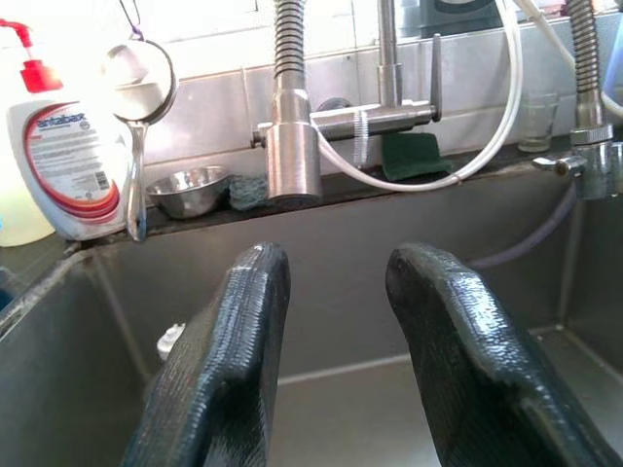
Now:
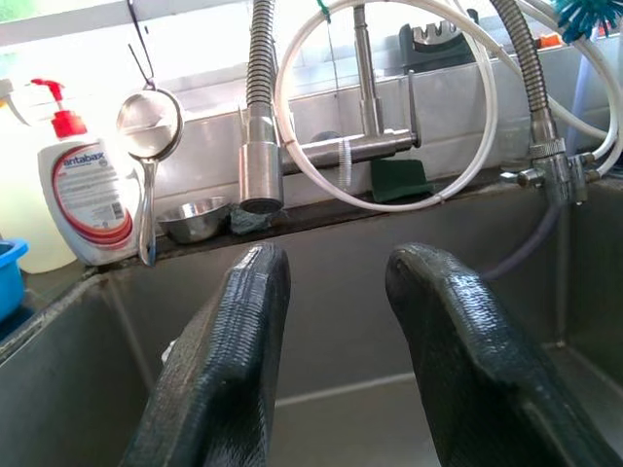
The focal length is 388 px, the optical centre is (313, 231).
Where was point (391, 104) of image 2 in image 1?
[409, 71]
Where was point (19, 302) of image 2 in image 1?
out of view
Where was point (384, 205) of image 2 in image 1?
[398, 184]
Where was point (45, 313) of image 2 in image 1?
[24, 299]
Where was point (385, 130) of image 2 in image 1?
[404, 101]
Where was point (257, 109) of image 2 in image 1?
[289, 80]
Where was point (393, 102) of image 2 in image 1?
[411, 68]
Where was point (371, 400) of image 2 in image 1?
[370, 380]
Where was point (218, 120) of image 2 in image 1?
[216, 79]
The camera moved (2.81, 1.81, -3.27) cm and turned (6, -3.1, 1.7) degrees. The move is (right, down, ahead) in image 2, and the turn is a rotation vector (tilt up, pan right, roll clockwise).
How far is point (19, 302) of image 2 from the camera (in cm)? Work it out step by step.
Same point in image 1: out of view, so can't triangulate
Depth by eye ≈ 33.6 cm
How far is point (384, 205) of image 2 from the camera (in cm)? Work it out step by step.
Same point in image 1: (398, 184)
Lens distortion: small
Corrected for the turn = (398, 184) rotated by (-6, 3.1, -1.7) degrees = (419, 222)
Parallax in x = 419 - 384 = 35 px
Pixels from centre = 419 - 313 = 106 px
Depth = (focal length × move right - pixels from centre × move ahead) / parallax = (388 × 2.81 - 106 × (-3.27)) / 35 = (1090.28 - (-346.62)) / 35 = 1436.9 / 35 = 41.1 cm
